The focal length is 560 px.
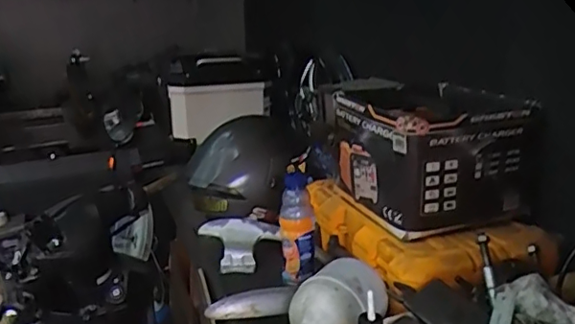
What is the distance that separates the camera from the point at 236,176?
1.263m

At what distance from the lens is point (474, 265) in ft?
2.899

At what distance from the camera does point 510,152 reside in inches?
37.66

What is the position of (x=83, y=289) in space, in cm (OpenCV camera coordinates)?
(-50.7, 31.6, 140.2)

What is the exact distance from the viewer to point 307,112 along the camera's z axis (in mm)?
1850

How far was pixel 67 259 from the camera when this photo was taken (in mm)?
1320

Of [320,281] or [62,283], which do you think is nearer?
[320,281]

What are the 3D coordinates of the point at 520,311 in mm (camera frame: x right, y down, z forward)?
(310, 198, 747)

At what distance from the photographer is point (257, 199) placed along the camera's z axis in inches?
49.09

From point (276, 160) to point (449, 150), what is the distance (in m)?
0.456

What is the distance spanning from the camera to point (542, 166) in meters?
1.017

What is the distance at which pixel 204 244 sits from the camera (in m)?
1.304

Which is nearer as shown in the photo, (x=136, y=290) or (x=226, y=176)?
(x=226, y=176)

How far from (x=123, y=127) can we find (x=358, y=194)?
945mm

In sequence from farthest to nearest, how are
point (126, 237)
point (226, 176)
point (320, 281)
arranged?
point (126, 237) → point (226, 176) → point (320, 281)

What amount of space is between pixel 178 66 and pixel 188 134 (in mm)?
274

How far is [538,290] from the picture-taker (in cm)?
78.5

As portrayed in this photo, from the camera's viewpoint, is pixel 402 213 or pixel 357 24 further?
pixel 357 24

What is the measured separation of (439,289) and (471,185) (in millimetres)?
194

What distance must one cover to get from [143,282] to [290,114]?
756mm

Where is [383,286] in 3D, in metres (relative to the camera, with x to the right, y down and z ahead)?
(0.150, 0.194, 0.878)

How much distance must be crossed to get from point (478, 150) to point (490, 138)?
28 millimetres

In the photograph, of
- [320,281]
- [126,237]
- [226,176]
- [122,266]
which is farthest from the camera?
[126,237]
